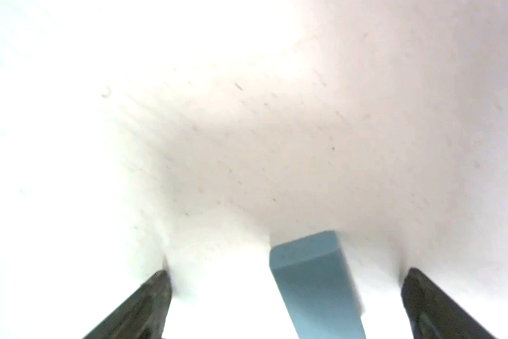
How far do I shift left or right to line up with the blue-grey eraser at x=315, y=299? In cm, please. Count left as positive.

-0.9

